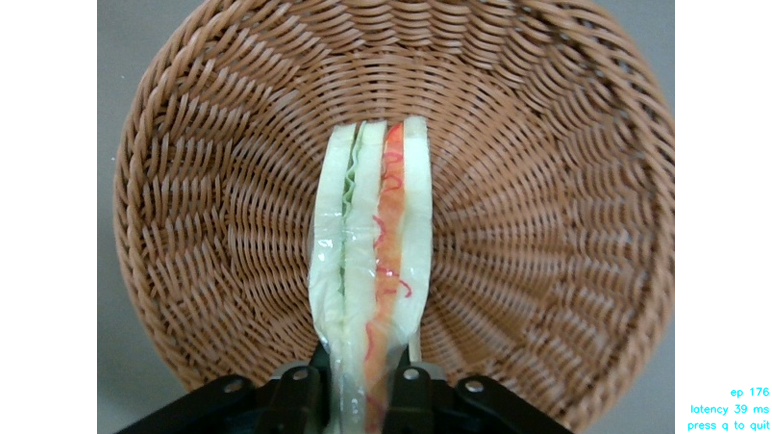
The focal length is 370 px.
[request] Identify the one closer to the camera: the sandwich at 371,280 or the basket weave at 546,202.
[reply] sandwich
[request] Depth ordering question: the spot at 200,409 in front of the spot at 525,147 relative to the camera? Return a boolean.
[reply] true
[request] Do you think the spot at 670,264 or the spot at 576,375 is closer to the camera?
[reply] spot at 670,264
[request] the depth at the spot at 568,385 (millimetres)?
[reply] 205
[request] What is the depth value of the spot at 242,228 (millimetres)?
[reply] 241
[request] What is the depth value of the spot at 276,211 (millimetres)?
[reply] 235
